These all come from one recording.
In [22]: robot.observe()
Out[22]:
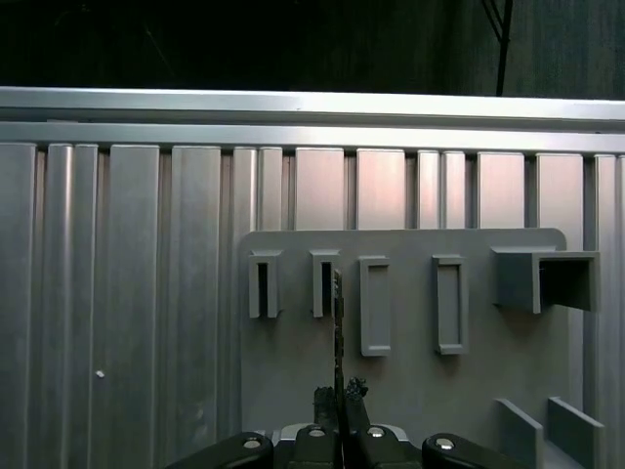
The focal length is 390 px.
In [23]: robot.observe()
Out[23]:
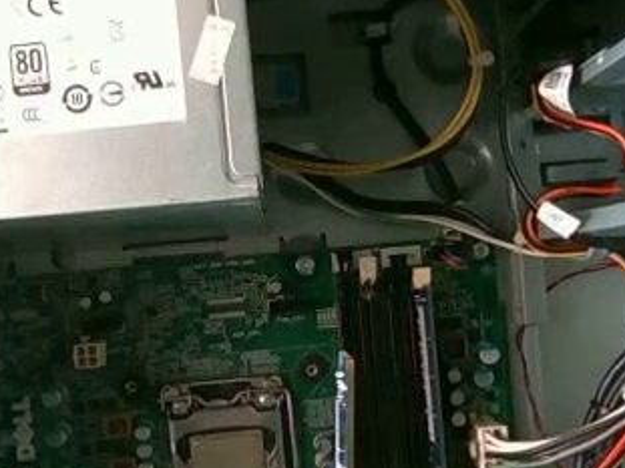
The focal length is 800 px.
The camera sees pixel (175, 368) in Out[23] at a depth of 0.324 metres.
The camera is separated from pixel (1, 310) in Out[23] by 0.323 metres.
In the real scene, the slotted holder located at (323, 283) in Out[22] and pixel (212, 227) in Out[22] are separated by 0.078 metres, point to point.
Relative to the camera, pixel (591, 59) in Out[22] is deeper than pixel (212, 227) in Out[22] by 0.858 metres.
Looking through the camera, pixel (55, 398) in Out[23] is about 0.314 metres away.
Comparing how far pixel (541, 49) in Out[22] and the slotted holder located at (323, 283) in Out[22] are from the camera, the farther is pixel (541, 49) in Out[22].
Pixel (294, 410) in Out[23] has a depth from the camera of 0.325 metres.
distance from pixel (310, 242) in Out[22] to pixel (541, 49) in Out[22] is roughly 1.210 metres
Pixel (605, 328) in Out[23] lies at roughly 0.348 metres from the camera.
